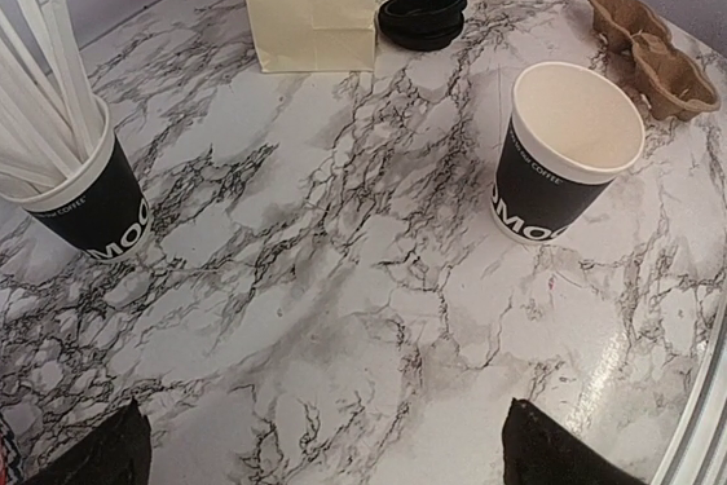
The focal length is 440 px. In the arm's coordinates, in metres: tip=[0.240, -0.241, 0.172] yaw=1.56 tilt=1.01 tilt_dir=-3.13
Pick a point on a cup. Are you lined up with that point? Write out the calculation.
Cup: pixel (576, 129)
Going straight down, the gripper lands at: (338, 450)
Gap right in the image ≈ 0.168 m
Gap up in the image ≈ 0.177 m
Image right, in the arm's axes = (cos(yaw), sin(yaw)) = (cos(1.56), sin(1.56)) = (0.011, 1.000)
Image up, in the arm's axes = (-sin(yaw), cos(yaw)) = (-1.000, 0.011)
Move = gap right * image right + gap up * image up = 0.168 * (0.011, 1.000) + 0.177 * (-1.000, 0.011) = (-0.175, 0.170) m
Target = tip + move = (0.240, -0.241) + (-0.175, 0.170) = (0.065, -0.071) m
Distance to move = sqrt((-0.175)^2 + 0.170^2) = 0.244 m
Lined up (within 0.02 m)? 0.244 >= 0.02, so no
